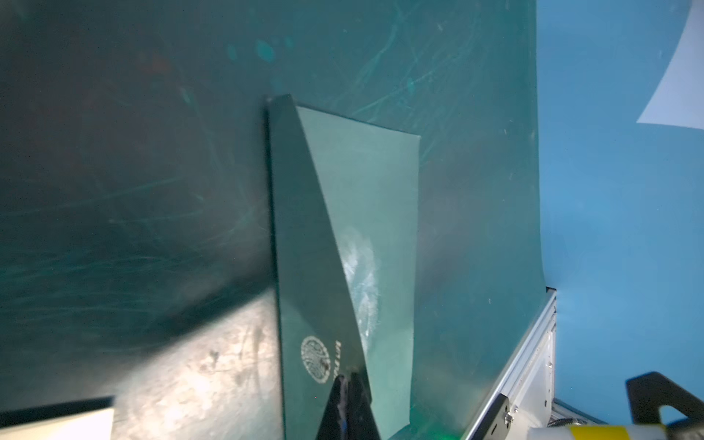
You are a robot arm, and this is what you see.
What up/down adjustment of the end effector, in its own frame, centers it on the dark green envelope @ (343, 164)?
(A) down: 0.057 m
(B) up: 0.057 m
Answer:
B
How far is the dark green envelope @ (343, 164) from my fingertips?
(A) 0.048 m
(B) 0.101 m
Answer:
B
